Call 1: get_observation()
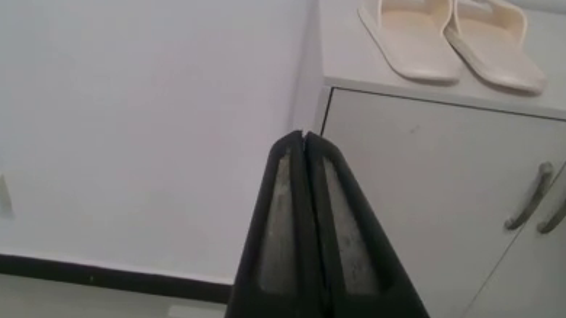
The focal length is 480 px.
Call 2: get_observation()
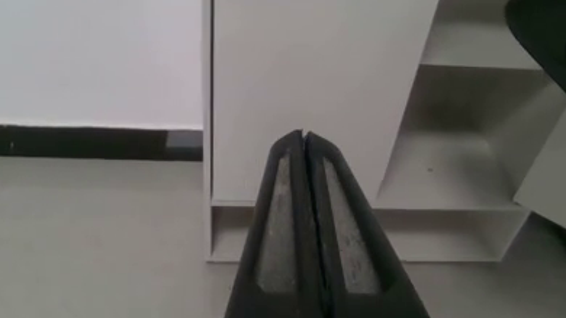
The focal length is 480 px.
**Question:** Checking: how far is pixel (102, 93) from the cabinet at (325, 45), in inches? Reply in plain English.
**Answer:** Measured point to point, pixel (102, 93) and the cabinet at (325, 45) are 16.1 inches apart.

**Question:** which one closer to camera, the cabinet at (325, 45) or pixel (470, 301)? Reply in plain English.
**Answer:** Looking at the cabinet at (325, 45) and pixel (470, 301), what sits nearer the lens is the cabinet at (325, 45).

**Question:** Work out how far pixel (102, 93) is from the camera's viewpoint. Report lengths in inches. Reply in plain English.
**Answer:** Seen from the camera, pixel (102, 93) lies at a depth of 28.2 inches.

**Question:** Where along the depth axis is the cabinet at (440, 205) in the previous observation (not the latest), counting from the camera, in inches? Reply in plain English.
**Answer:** The depth of the cabinet at (440, 205) in the previous observation (not the latest) is 17.5 inches.

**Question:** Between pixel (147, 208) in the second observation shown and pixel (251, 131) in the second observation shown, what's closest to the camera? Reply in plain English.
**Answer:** Out of pixel (147, 208) in the second observation shown and pixel (251, 131) in the second observation shown, closest to the camera is pixel (251, 131) in the second observation shown.

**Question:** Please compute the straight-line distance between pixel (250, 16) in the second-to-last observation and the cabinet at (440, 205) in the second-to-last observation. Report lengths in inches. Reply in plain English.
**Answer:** From pixel (250, 16) in the second-to-last observation to the cabinet at (440, 205) in the second-to-last observation it is 12.8 inches.

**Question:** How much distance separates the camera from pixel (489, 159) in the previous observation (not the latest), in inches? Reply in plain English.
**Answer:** The camera sees pixel (489, 159) in the previous observation (not the latest) at a depth of 16.3 inches.

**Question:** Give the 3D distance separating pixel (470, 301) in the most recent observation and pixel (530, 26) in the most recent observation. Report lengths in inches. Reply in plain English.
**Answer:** The distance separating pixel (470, 301) in the most recent observation and pixel (530, 26) in the most recent observation is roughly 17.4 inches.

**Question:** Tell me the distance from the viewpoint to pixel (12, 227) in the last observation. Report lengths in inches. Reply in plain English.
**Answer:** In camera coordinates, pixel (12, 227) in the last observation has a depth of 25.7 inches.

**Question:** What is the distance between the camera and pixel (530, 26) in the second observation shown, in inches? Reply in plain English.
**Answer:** Pixel (530, 26) in the second observation shown appears at a camera distance of 13.7 inches.

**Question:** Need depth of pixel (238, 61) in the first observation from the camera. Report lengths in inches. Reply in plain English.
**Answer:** The z-distance from the camera to pixel (238, 61) in the first observation is 24.7 inches.

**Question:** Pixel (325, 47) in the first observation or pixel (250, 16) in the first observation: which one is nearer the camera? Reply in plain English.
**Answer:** For pixel (325, 47) in the first observation versus pixel (250, 16) in the first observation, closer to the camera is pixel (325, 47) in the first observation.

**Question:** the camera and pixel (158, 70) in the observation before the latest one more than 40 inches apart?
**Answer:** no

